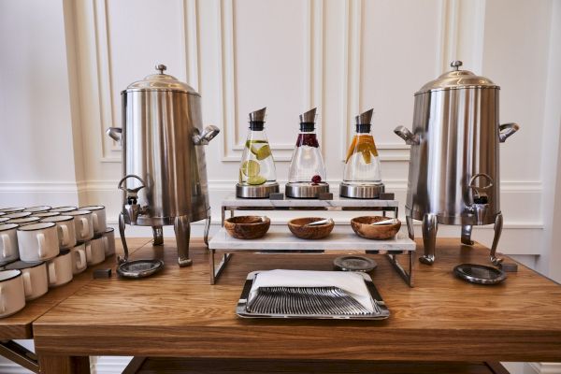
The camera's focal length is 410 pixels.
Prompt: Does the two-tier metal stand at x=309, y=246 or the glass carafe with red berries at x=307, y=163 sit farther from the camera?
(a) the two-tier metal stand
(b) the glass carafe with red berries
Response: b

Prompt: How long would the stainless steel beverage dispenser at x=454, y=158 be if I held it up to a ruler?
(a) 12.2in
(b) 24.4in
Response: b

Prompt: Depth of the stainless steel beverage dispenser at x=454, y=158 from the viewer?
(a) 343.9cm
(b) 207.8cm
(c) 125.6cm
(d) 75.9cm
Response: c

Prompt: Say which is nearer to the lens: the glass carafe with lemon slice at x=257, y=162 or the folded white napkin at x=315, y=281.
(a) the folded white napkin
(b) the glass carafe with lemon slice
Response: a

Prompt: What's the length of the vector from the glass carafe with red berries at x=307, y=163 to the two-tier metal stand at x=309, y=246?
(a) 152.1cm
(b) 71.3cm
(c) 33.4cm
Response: c

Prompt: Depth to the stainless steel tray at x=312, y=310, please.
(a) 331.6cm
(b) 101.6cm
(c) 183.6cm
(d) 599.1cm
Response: b

